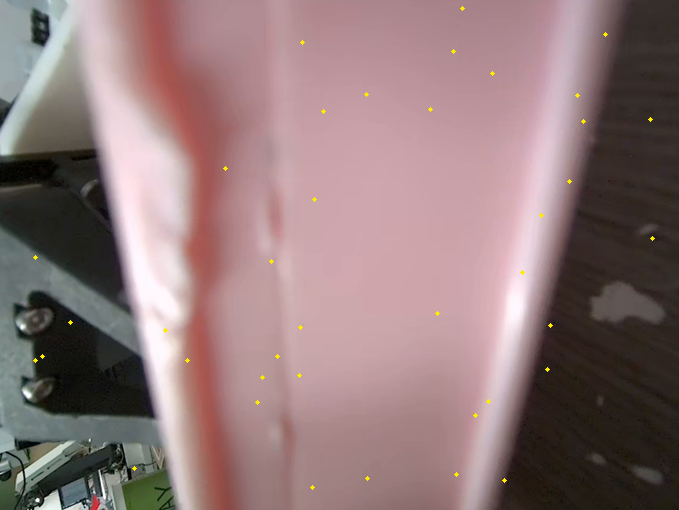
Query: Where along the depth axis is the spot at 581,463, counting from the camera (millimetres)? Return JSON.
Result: {"estimate_mm": 79}
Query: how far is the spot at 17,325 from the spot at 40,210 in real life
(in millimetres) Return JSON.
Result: {"estimate_mm": 26}
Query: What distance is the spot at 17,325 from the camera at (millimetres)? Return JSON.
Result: {"estimate_mm": 98}
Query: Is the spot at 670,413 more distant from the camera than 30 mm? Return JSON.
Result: {"estimate": true}
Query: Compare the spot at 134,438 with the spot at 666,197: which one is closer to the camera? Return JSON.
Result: {"estimate": "spot at 666,197"}
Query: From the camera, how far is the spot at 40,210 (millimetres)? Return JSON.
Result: {"estimate_mm": 98}
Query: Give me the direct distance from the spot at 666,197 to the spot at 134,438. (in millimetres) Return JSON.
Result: {"estimate_mm": 125}
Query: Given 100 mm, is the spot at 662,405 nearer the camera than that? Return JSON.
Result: {"estimate": true}
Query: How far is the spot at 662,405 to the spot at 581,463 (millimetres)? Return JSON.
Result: {"estimate_mm": 21}
